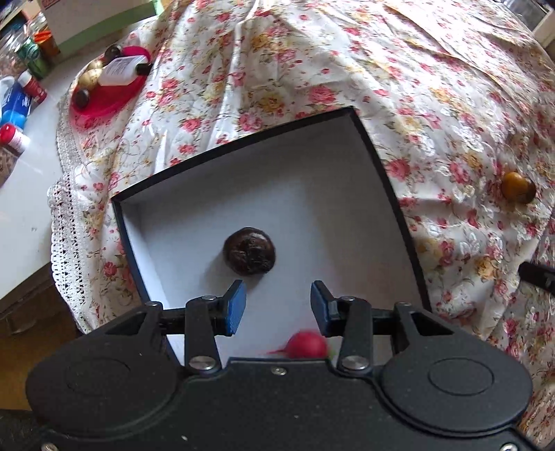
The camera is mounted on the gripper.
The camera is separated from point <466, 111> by 240 millimeters.
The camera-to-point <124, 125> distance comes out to 336 millimeters.
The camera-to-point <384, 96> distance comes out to 233 millimeters.
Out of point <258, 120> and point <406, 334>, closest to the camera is point <406, 334>.
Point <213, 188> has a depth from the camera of 219 millimeters.
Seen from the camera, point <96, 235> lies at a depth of 275 millimeters.
